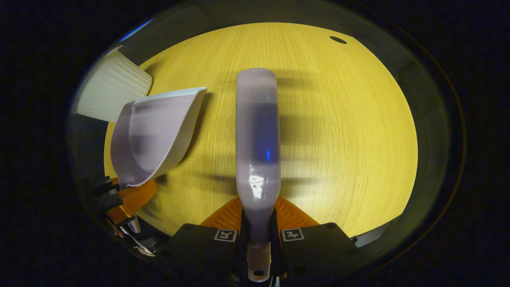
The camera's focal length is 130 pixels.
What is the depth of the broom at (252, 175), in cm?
9.5
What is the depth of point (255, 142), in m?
0.09
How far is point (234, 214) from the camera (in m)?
0.09
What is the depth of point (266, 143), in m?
0.09
